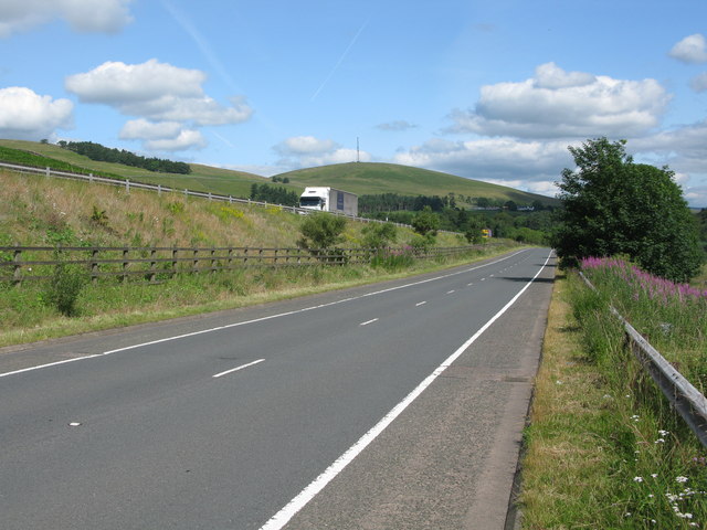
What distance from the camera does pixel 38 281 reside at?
18.4 m

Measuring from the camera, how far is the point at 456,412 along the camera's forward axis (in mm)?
8320

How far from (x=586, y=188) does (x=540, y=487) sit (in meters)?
39.7

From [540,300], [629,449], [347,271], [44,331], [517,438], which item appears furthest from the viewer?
[347,271]

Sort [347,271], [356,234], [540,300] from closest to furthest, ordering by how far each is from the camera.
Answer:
[540,300], [347,271], [356,234]

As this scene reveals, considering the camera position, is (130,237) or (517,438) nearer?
(517,438)

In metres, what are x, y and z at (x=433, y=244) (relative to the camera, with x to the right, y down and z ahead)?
(9.22, -2.35, 78.31)

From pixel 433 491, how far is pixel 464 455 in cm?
113

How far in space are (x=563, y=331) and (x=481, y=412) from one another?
25.8 feet

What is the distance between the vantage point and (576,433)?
6945 mm

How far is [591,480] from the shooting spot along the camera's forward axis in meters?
5.46

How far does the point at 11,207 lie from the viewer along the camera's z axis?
26.0m

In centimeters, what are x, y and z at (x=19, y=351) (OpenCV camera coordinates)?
(-616, 160, 1252)

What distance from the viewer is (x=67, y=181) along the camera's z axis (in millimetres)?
33438

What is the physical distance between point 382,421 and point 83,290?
44.8 feet

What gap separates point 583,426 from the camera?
7137 millimetres

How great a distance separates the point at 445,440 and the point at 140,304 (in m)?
14.4

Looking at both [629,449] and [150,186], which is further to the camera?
[150,186]

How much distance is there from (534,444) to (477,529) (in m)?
2.03

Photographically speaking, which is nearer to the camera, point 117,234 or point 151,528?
point 151,528

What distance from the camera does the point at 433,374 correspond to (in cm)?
1072

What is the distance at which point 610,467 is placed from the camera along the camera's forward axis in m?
5.66

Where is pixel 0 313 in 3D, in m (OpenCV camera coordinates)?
(-8.01, 1.09, 15.43)
